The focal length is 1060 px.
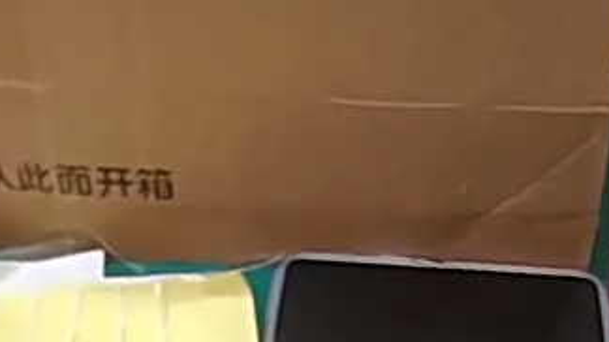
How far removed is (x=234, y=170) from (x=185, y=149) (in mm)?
27

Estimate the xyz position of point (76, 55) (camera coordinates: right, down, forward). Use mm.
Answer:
(-108, -55, 513)

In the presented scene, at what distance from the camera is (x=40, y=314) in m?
0.534

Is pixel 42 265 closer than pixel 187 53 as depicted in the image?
No

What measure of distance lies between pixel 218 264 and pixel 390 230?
3.77 inches

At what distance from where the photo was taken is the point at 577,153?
510mm

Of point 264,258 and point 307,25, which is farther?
point 264,258

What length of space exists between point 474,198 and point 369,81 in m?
0.079

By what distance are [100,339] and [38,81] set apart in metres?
0.129

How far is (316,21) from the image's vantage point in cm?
51.3

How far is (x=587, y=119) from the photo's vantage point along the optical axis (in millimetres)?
499

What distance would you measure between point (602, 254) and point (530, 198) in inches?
2.21

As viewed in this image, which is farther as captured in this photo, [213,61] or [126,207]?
[126,207]

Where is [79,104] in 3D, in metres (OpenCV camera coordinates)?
(-0.110, -0.033, 0.528)

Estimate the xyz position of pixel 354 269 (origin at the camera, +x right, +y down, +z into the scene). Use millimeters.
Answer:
(26, 52, 561)

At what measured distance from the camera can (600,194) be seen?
52.2 centimetres

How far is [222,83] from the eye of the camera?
0.512 metres

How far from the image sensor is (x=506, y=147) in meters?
0.513

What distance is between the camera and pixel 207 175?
54.4 centimetres

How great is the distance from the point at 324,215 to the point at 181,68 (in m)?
0.107

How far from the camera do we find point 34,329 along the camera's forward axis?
53.1 centimetres
